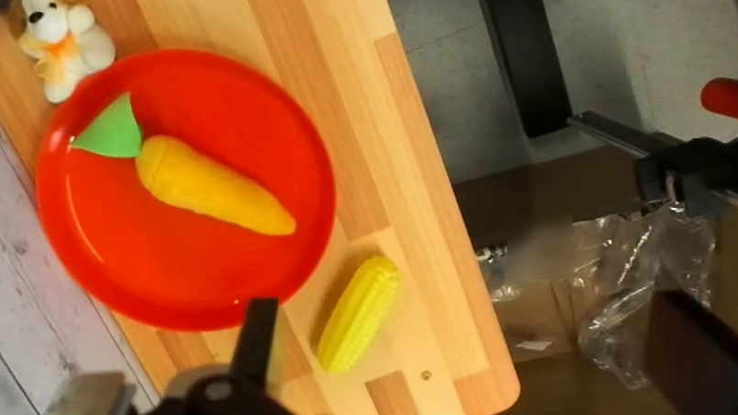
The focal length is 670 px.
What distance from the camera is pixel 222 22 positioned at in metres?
0.41

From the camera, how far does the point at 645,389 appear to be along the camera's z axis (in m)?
1.05

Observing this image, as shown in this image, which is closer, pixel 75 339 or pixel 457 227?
pixel 75 339

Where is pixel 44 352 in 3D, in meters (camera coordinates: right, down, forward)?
(-0.184, 0.083, 0.375)

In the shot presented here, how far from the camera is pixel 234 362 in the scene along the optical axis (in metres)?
0.12

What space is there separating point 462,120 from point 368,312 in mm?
660

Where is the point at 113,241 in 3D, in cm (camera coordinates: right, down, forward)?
(-16.7, 2.2, 43.6)

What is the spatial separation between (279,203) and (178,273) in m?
0.09

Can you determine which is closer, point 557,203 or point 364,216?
point 364,216

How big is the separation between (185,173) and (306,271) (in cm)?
10.1

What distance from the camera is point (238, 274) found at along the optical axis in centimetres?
44.9

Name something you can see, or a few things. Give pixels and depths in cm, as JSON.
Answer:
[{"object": "small plush dog", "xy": [63, 33], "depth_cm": 36.9}, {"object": "red plate", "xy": [178, 267], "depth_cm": 44.5}, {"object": "orange-yellow toy carrot", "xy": [211, 190], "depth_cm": 40.1}]

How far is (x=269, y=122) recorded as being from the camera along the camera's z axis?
42.1 centimetres

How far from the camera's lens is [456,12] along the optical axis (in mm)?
1002

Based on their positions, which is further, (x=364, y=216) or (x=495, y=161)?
(x=495, y=161)

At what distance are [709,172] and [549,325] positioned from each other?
86.5cm

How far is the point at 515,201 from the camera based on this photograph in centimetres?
86.1

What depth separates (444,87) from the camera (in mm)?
1032
